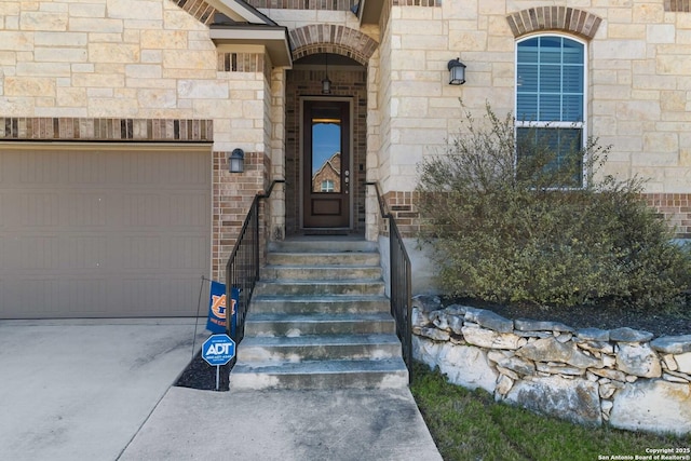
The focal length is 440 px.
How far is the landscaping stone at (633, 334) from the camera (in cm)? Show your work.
Endpoints: (608, 335), (653, 335)
Actual size ≈ 36.0 cm
Apparent size = 653 - 608 = 45 px
Distance from the camera = focal length · actual size / apparent size = 440 · 36.0 / 45 = 352.0 cm
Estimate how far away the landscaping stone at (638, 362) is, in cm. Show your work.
Endpoints: (616, 361), (660, 361)
Actual size ≈ 35.1 cm
Apparent size = 660 - 616 = 44 px
Distance from the camera = focal length · actual size / apparent size = 440 · 35.1 / 44 = 351.0 cm
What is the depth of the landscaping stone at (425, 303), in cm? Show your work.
Endpoints: (412, 303), (441, 303)
Actual size ≈ 28.7 cm
Apparent size = 441 - 412 = 29 px
Distance from the camera = focal length · actual size / apparent size = 440 · 28.7 / 29 = 435.4 cm
